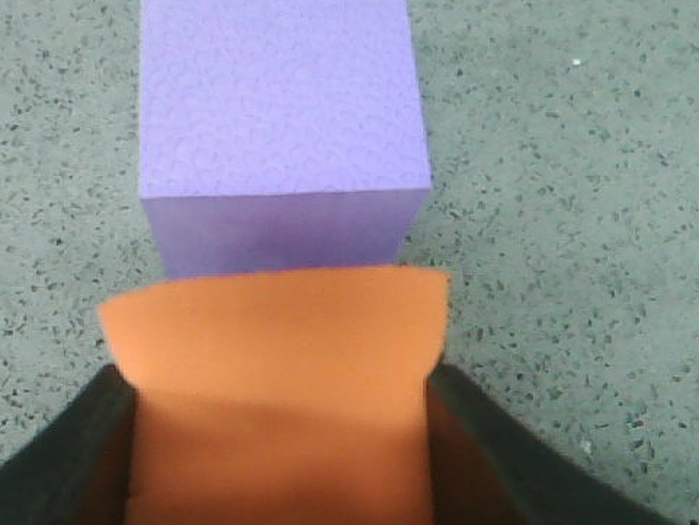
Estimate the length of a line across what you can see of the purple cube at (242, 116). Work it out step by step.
Physical span ≈ 5.9 cm
Opposite edges: (141, 119), (421, 113)
Span in the image = sqrt((421 - 141)^2 + (119 - 113)^2) = 280 px
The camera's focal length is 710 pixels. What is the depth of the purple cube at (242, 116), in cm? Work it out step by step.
Depth = focal length * physical span / span in the image = 710 * 5.9 / 280 = 15.0 cm
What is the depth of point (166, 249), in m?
0.170
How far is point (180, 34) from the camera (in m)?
0.159
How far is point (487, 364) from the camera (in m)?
0.193
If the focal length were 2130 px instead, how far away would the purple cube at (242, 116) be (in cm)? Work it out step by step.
Depth = focal length * physical span / span in the image = 2130 * 5.9 / 280 = 44.9 cm
